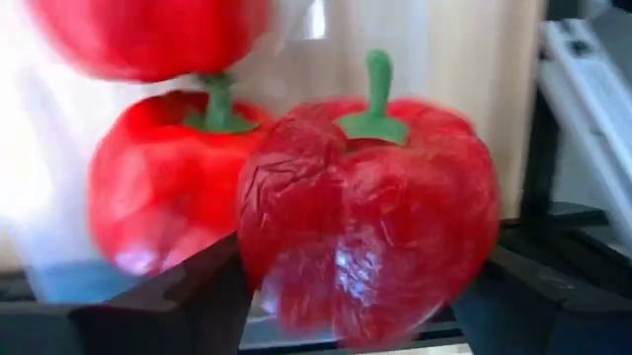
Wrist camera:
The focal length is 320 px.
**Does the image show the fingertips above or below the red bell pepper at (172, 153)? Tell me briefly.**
The fingertips appear below the red bell pepper at (172, 153) in the image.

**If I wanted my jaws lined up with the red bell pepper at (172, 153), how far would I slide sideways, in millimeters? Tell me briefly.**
Maybe 62 millimetres left.

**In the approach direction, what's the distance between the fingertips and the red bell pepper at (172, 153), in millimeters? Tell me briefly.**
It's 12 millimetres.

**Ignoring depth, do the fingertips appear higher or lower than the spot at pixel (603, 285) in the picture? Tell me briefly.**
The fingertips are higher in the picture.

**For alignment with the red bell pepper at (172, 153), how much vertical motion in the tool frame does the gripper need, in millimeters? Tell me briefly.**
Estimate: 26 millimetres up.

